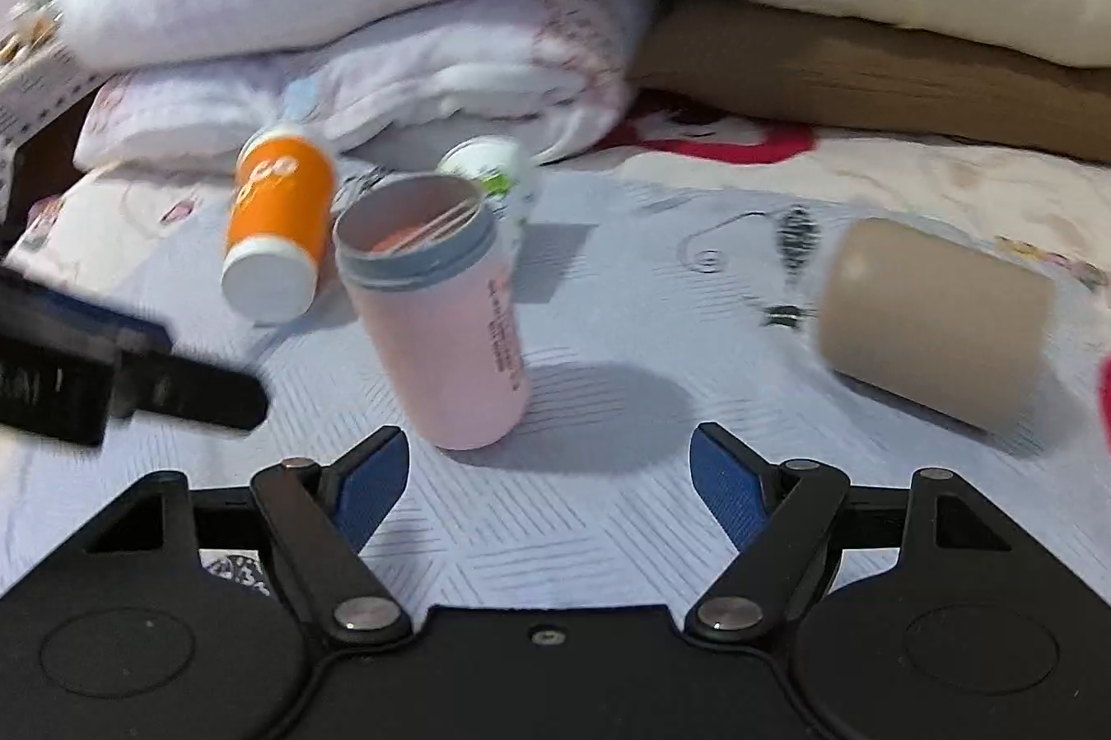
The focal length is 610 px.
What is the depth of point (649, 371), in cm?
29.4
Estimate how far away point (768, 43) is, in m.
0.463
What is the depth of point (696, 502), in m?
0.236
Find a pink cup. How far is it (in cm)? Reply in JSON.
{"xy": [433, 304], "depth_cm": 20.5}
